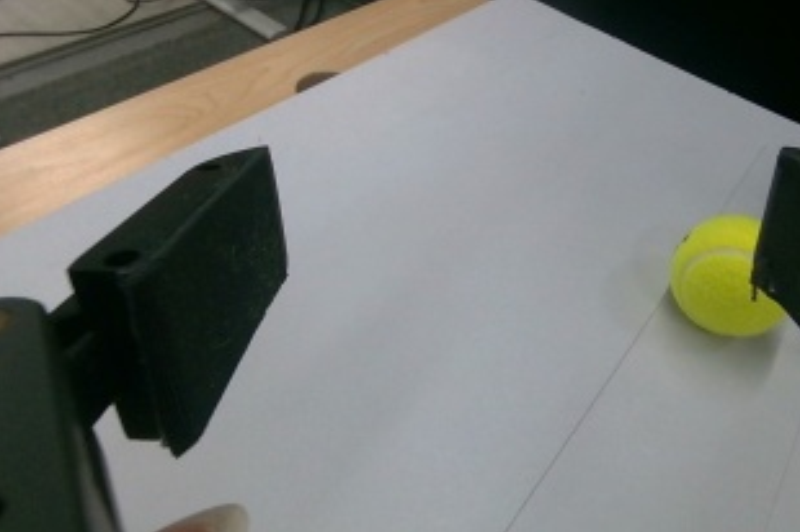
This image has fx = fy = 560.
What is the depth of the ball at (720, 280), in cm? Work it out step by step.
Real size ≈ 6.3 cm
Opposite edges: (705, 220), (735, 335)
Size in the image = √((735 − 705)² + (335 − 220)²) = 119 px
Depth = focal length × real size ÷ size in the image = 560 × 6.3 ÷ 119 = 29.6 cm
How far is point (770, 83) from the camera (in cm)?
109.7
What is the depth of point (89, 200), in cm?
32.6
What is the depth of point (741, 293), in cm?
28.2
